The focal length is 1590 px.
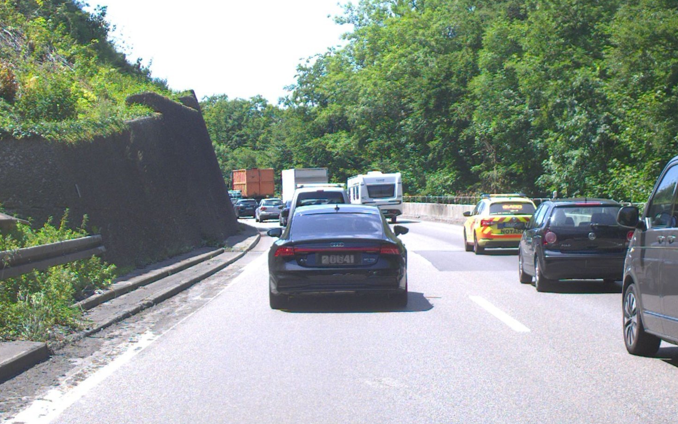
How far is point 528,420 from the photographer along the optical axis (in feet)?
36.0

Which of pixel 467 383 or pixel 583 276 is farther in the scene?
pixel 583 276

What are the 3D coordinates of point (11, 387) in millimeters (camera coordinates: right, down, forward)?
(-2563, 1360, 12461)

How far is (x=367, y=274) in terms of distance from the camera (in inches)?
800

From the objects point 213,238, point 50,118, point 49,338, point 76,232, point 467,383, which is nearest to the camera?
point 467,383

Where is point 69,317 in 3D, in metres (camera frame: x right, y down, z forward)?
(-2.95, 1.14, 17.39)

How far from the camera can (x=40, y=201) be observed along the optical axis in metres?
24.7

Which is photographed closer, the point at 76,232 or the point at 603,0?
the point at 76,232

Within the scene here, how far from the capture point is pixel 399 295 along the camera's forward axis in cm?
2034

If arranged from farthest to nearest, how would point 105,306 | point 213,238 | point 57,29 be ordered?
point 57,29 > point 213,238 > point 105,306

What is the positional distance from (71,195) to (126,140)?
7.86m

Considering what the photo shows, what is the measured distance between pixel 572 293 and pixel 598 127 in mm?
51853

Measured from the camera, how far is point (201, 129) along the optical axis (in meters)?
54.1

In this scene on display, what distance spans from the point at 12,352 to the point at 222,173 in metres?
42.4

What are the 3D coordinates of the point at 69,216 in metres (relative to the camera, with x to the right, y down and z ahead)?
(-4.20, 0.08, 24.76)

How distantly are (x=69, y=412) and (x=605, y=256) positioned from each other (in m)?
13.8

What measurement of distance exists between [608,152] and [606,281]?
175 ft

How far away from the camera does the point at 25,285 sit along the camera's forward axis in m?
18.0

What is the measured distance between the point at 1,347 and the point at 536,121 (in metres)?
58.4

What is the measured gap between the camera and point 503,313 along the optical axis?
68.1ft

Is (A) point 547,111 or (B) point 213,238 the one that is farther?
(A) point 547,111

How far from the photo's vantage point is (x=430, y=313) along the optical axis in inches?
826

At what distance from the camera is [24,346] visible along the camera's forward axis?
48.3 feet
